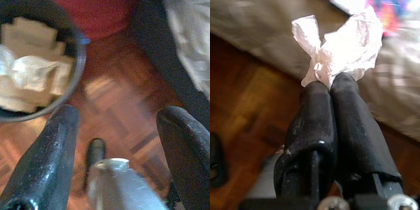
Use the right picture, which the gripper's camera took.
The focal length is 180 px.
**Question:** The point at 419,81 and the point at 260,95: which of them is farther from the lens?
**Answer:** I'd go with the point at 260,95.

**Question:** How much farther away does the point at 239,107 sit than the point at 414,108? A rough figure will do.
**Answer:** Just about 42 centimeters.

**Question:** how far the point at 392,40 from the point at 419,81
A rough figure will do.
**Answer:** roughly 8 centimeters

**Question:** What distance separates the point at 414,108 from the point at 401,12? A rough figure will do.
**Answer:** It comes to 16 centimeters.

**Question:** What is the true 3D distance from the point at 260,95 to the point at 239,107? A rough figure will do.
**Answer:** I get 11 centimeters.

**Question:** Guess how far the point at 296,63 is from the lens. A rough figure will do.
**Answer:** The camera is 37 centimeters from the point at 296,63.

